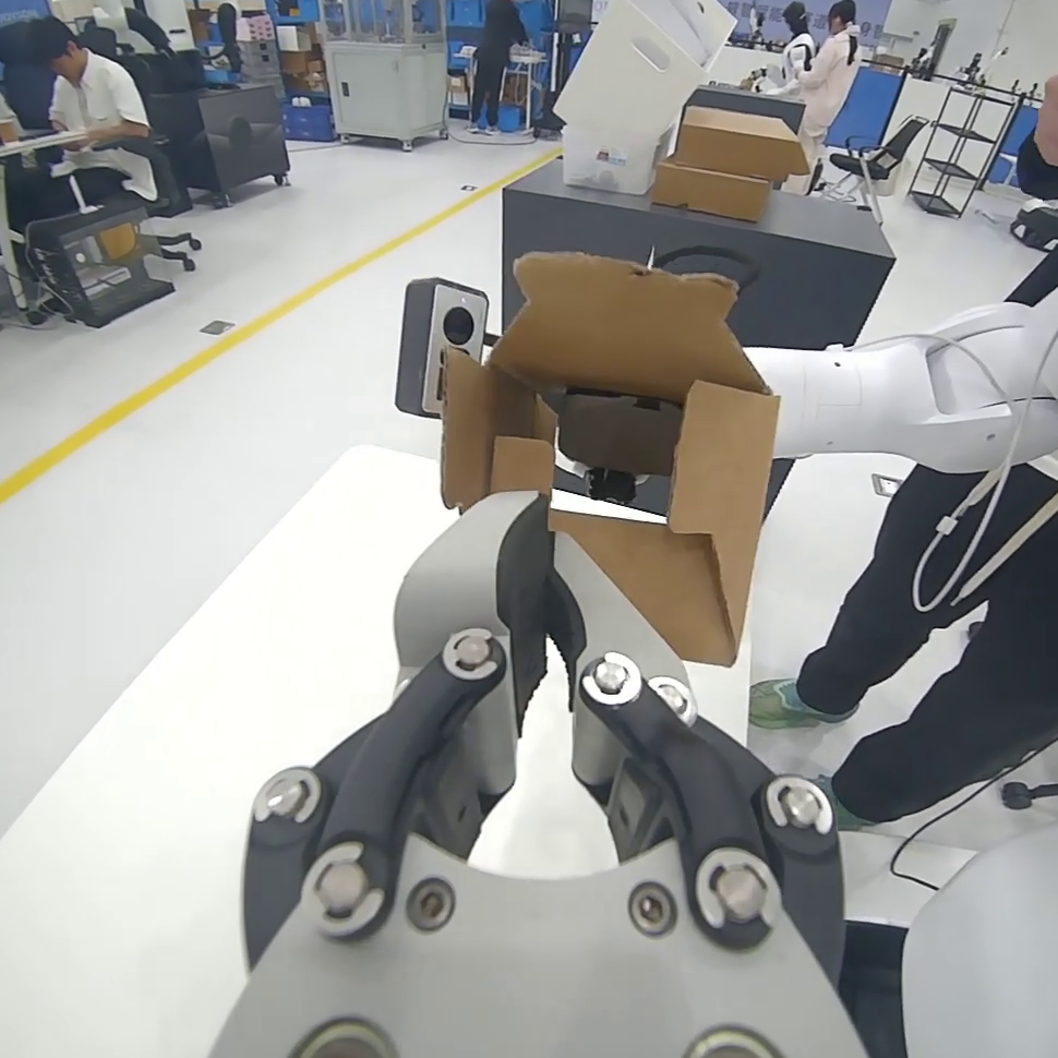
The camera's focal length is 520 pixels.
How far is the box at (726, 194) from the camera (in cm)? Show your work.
Actual span ≈ 21.3 cm
Edge pixels: (655, 180), (767, 202)
Span in pixels = sqrt((767 - 655)^2 + (202 - 180)^2) = 114 px
Distance = focal length * actual span / span in pixels = 520 * 21.3 / 114 = 97.2 cm
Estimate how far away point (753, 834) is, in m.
0.067
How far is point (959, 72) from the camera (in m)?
4.885
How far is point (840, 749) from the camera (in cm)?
119.1
